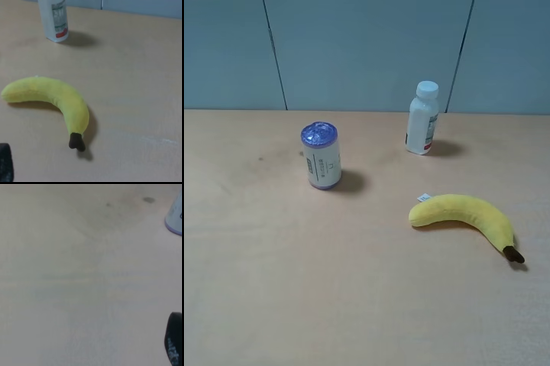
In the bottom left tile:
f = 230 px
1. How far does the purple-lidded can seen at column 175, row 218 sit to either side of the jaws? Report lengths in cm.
Something like 20.9 centimetres right.
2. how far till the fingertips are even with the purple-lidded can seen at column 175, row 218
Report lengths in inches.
Around 13.3 inches to go.
